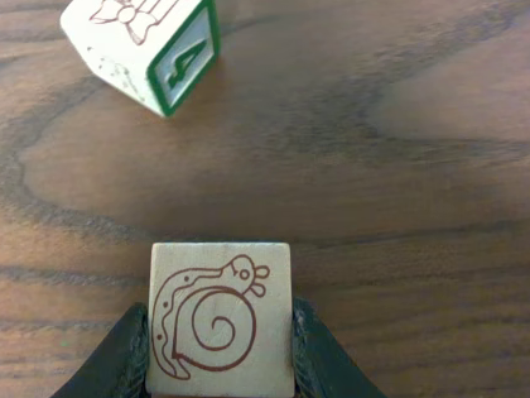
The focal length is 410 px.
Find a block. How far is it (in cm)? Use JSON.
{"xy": [220, 292], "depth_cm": 8.6}
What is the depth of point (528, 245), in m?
0.110
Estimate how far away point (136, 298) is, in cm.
11.6
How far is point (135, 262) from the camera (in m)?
0.119
